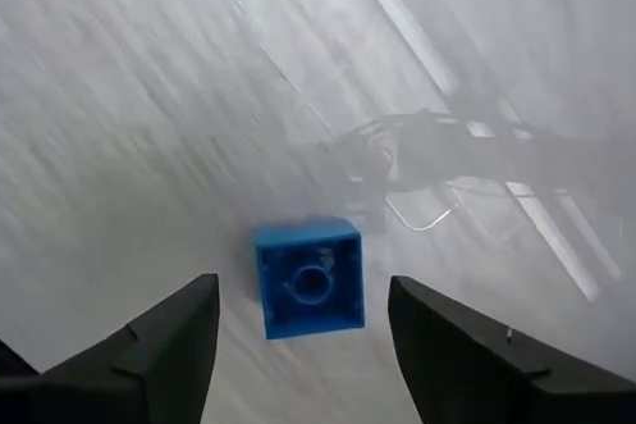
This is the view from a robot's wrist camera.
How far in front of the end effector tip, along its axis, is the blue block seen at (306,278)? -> 2.3 cm
